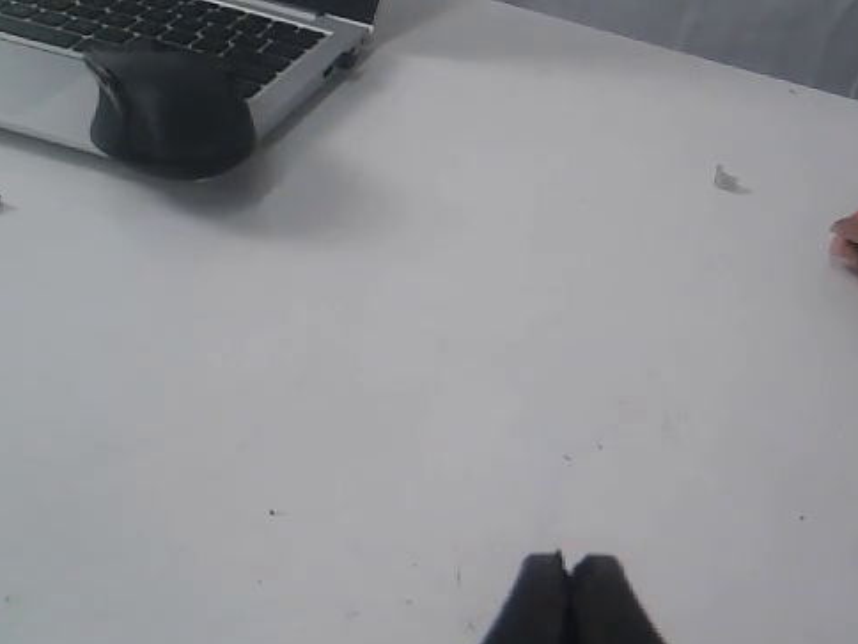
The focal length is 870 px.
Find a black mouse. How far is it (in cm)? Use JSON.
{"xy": [171, 110], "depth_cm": 38.8}
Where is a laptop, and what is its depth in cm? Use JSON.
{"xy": [206, 39], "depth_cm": 50.6}
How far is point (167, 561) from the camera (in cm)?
27.0
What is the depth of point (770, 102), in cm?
64.6
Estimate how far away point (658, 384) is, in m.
0.38
